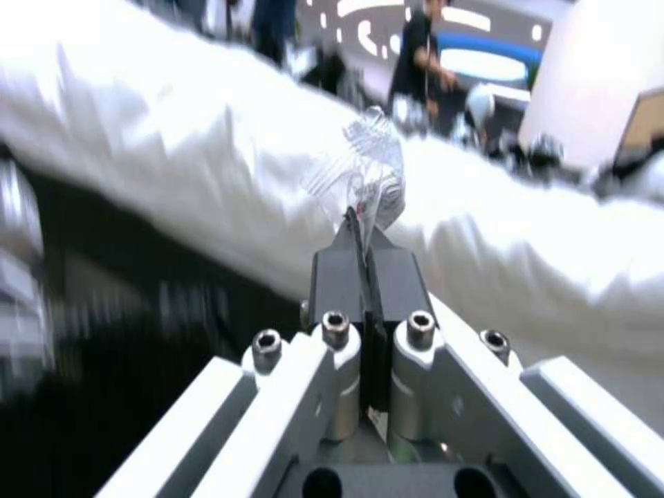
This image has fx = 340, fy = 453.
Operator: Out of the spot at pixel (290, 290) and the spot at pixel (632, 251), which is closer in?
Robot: The spot at pixel (632, 251).
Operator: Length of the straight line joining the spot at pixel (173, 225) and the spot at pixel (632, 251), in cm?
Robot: 64.7 cm.
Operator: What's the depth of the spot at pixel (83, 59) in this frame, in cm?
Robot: 54.2 cm.
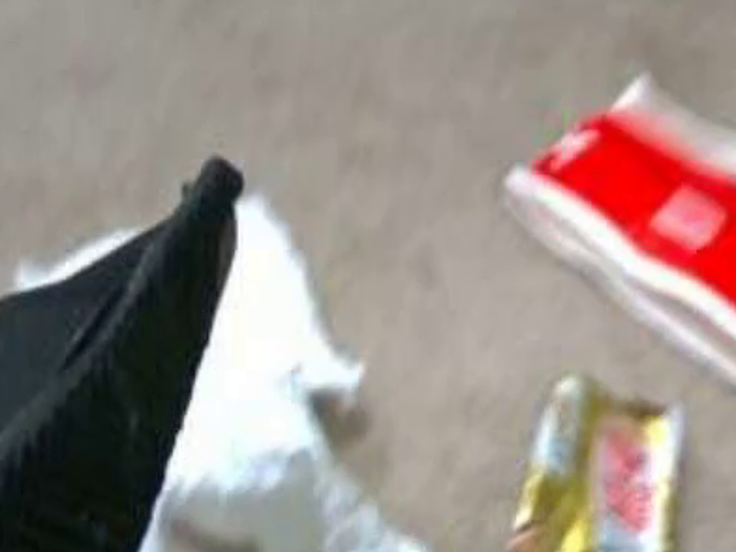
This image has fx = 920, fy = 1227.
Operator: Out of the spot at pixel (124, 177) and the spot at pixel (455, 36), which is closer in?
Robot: The spot at pixel (124, 177).
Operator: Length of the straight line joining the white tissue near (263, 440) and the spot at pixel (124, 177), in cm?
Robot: 14.9 cm.
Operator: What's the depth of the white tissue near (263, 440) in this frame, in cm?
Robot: 33.4 cm.
